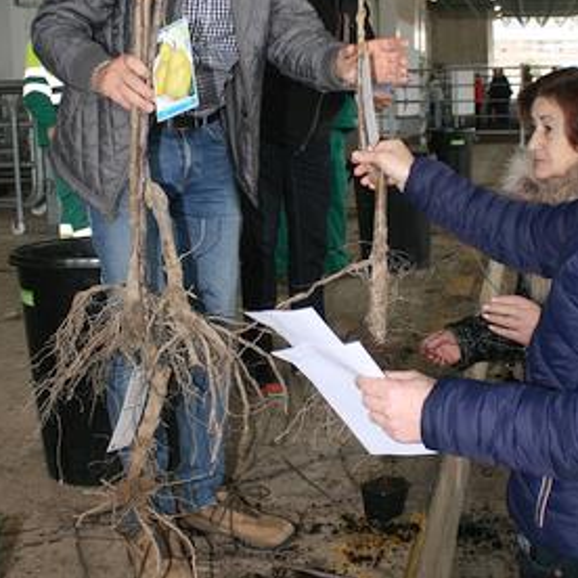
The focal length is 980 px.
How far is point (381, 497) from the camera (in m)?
2.162
